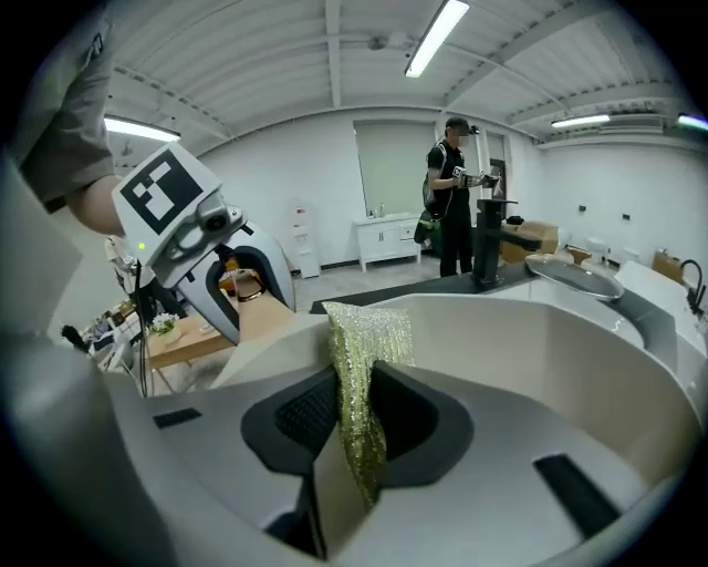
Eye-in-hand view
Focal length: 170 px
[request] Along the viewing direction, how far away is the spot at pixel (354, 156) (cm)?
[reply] Maybe 243.6 centimeters.
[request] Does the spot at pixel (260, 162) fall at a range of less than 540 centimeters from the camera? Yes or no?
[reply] Yes
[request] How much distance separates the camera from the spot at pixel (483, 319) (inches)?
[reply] 4.9 inches from the camera.
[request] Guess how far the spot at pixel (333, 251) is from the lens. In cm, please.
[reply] Looks like 302.0 centimeters.
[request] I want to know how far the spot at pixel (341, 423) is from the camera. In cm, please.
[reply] Close to 8.4 centimeters.
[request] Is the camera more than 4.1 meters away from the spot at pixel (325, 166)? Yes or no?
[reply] No
